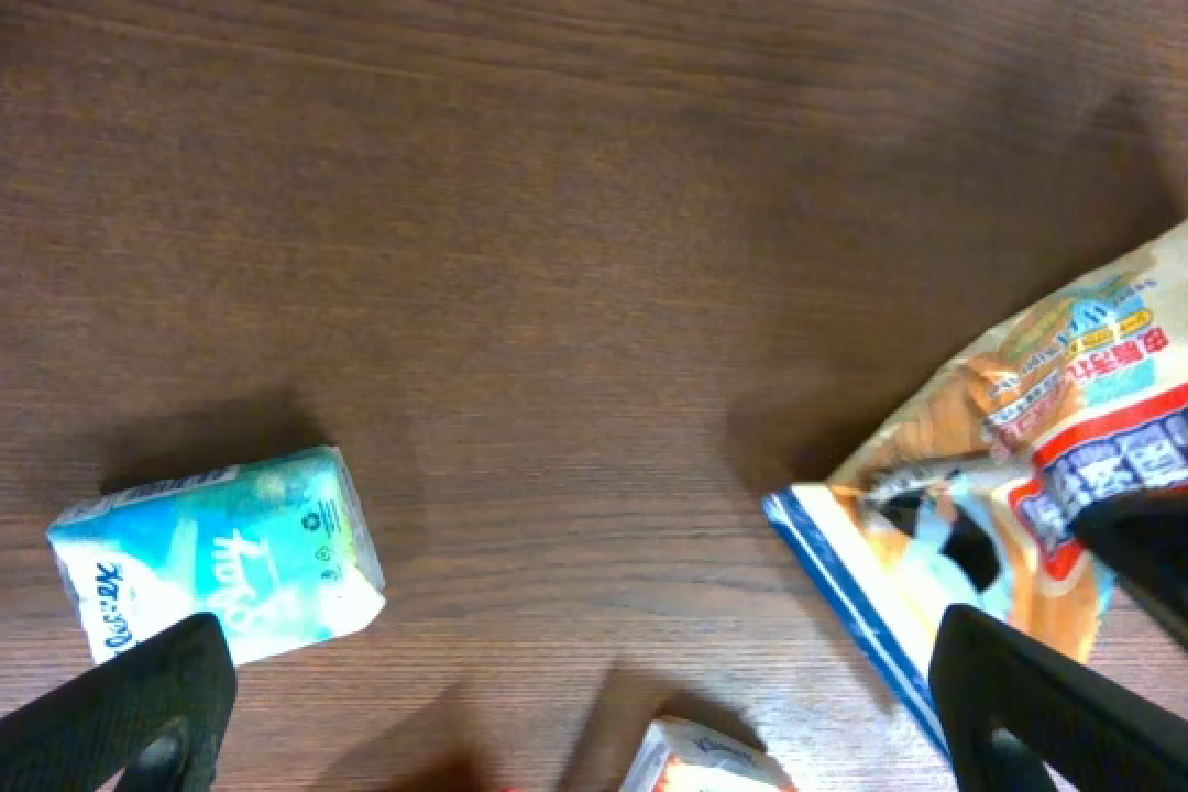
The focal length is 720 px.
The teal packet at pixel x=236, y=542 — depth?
19 centimetres.
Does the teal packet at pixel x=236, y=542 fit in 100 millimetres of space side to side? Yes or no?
Yes.
